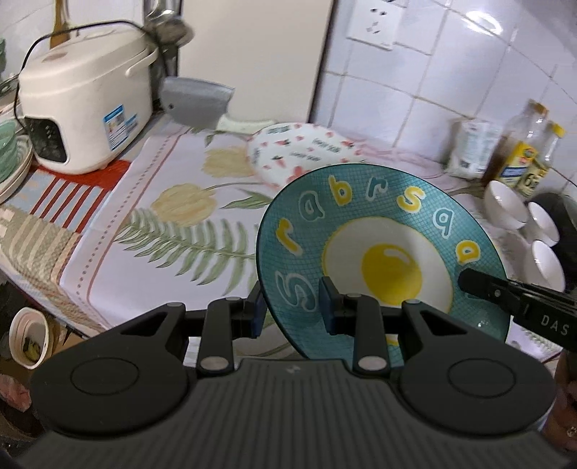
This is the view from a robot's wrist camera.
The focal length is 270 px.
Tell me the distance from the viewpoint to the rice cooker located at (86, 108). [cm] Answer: 28.1
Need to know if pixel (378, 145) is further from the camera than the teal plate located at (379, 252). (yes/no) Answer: yes
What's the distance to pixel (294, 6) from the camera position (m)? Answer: 0.343
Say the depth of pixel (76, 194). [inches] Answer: 13.6
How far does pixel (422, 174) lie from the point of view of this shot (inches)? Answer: 20.3
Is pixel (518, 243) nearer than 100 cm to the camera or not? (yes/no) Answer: yes
